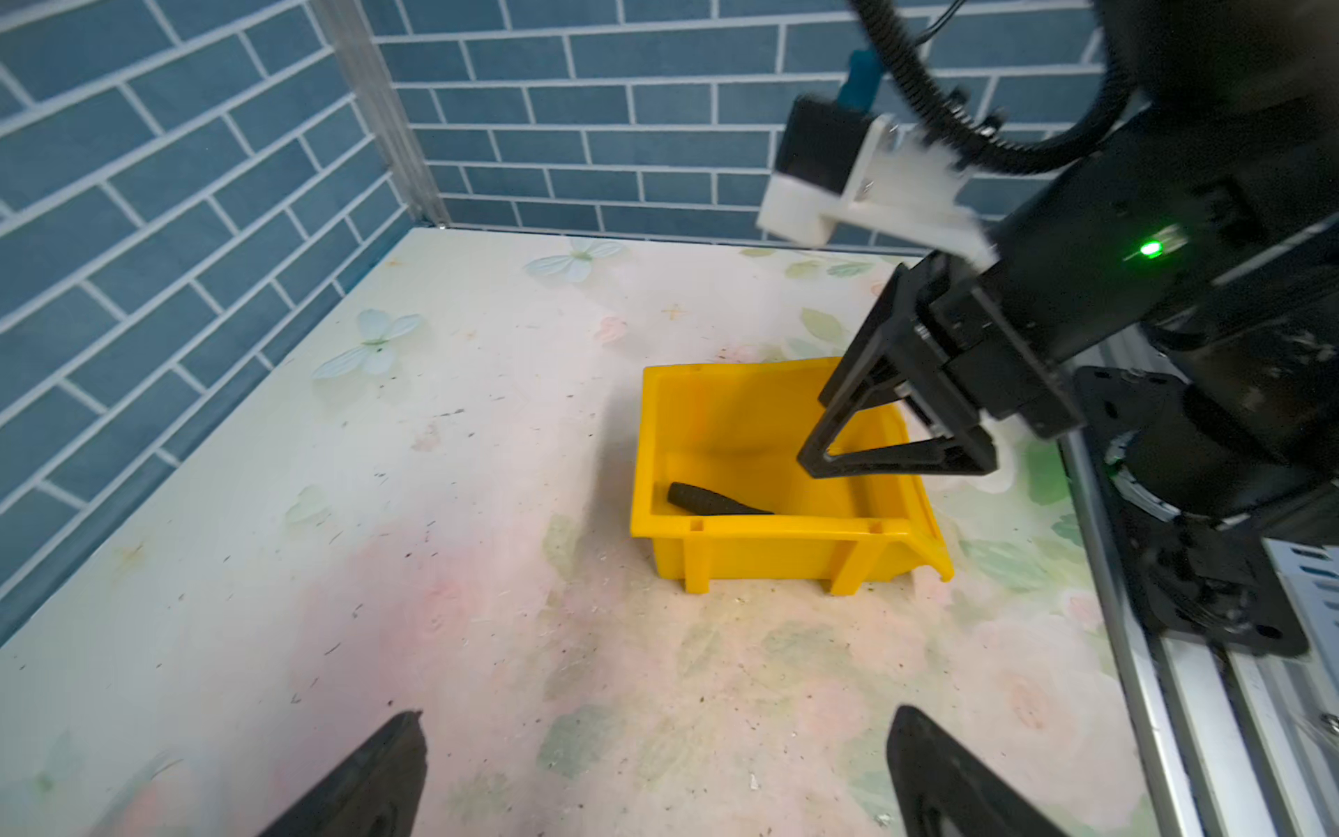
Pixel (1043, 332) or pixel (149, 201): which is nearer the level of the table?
pixel (149, 201)
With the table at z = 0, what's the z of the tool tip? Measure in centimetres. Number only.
19.2
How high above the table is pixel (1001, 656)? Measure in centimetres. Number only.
0.0
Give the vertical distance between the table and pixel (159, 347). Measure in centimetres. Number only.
6.2
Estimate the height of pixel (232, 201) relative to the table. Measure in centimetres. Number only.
11.5
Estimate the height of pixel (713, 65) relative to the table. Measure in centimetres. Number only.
14.7
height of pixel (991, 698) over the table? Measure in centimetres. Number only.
0.0
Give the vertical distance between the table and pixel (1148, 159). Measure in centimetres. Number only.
22.5
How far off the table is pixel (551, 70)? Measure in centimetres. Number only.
14.5
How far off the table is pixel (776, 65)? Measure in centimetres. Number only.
14.6
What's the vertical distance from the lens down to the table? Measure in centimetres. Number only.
29.7
